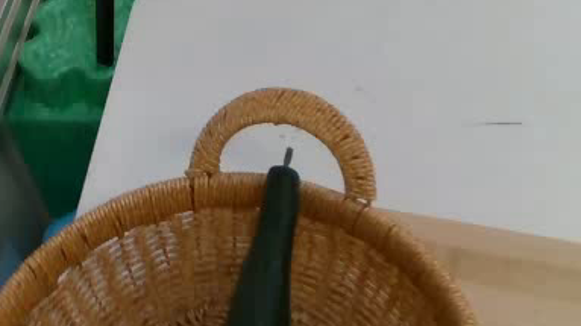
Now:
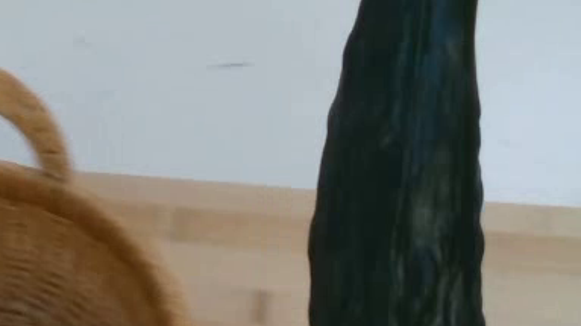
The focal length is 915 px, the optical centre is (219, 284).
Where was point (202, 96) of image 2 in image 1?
[476, 144]
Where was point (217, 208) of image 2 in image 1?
[491, 248]
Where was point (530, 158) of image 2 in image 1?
out of view
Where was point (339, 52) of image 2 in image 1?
out of view
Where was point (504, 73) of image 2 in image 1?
out of view
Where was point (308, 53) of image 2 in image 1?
out of view
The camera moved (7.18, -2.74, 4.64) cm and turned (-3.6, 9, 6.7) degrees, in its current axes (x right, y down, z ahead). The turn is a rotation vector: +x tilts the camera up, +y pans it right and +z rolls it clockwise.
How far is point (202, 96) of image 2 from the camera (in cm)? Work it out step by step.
Match in image 1: (476, 144)
Lens distortion: small
Corrected for the turn = (476, 144) rotated by (3.6, -9, -6.7) degrees = (308, 69)
Shift in x = 308 - 202 = 106 px
Pixels from centre = 308 - 219 = 89 px
Depth = (focal length × move right - pixels from centre × move ahead) / shift = (915 × 7.18 - 89 × 4.64) / 106 = (6569.7 - 412.96) / 106 = 6156.74 / 106 = 58.1 cm
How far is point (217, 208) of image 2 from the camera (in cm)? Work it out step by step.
Match in image 1: (491, 248)
Lens distortion: small
Corrected for the turn = (491, 248) rotated by (3.6, -9, -6.7) degrees = (333, 170)
Shift in x = 333 - 217 = 116 px
Pixels from centre = 333 - 219 = 114 px
Depth = (focal length × move right - pixels from centre × move ahead) / shift = (915 × 7.18 - 114 × 4.64) / 116 = (6569.7 - 528.96) / 116 = 6040.74 / 116 = 52.1 cm
